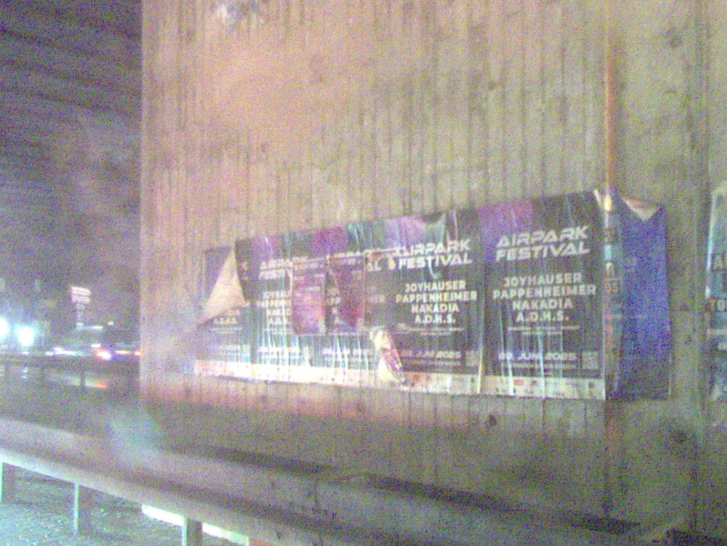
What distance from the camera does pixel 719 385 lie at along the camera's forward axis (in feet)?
7.63

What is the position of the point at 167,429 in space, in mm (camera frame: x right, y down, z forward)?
(-2758, 2160, 9903)

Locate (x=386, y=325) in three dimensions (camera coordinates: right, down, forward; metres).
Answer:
(0.12, 0.26, 3.48)

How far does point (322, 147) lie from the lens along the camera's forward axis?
3.87 metres

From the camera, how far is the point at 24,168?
618 inches

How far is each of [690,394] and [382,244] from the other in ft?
5.42

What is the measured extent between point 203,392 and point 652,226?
3056 millimetres

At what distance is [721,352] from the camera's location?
2.36 metres

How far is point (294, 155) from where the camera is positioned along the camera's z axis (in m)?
4.05

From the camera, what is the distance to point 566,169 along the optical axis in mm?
2833

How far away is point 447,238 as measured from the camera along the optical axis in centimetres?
319

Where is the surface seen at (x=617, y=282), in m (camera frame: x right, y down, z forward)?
(1.02, 0.04, 2.67)

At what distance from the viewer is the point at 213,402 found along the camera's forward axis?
14.7 ft

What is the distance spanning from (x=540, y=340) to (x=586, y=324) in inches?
9.0

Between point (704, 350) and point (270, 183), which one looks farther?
point (270, 183)

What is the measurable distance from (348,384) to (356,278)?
56cm

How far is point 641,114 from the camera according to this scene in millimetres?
2684

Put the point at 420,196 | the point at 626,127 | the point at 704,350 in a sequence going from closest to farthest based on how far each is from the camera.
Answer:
the point at 704,350, the point at 626,127, the point at 420,196

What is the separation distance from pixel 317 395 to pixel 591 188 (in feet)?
6.07

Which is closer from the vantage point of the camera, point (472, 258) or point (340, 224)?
point (472, 258)

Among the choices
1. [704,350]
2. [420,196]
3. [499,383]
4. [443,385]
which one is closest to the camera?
[704,350]

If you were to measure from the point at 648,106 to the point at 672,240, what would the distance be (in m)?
0.52

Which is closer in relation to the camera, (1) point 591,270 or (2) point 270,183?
(1) point 591,270
